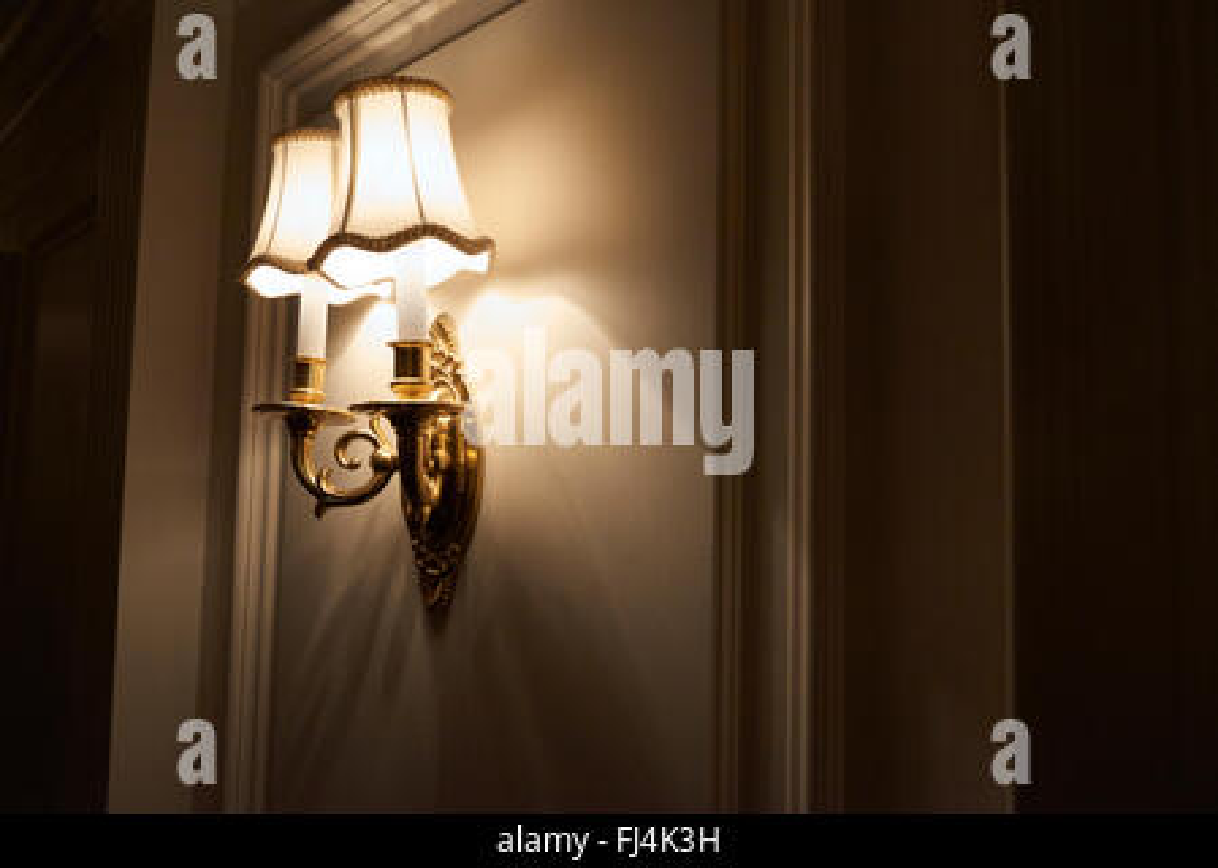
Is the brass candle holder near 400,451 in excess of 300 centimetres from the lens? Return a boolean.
False

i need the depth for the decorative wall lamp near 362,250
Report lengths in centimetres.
About 117.2 centimetres

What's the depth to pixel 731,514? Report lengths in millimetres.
About 1029 millimetres

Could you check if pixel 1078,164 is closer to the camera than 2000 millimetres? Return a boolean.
True

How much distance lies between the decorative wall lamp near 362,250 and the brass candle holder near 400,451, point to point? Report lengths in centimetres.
About 13.7 centimetres

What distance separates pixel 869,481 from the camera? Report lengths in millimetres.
About 998 millimetres

